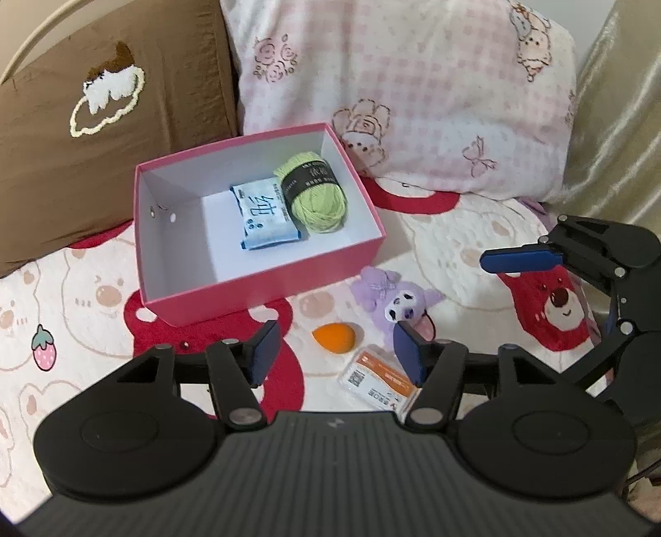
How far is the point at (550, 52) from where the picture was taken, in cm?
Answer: Around 35.0 cm.
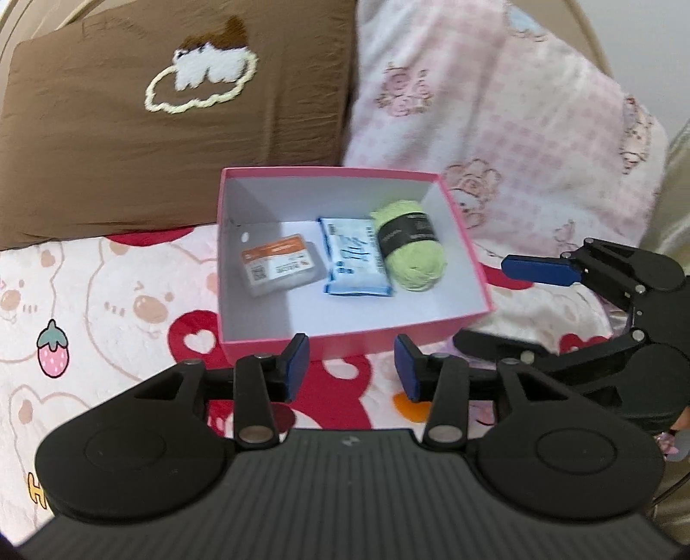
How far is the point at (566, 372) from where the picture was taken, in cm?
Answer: Around 11.2 cm.
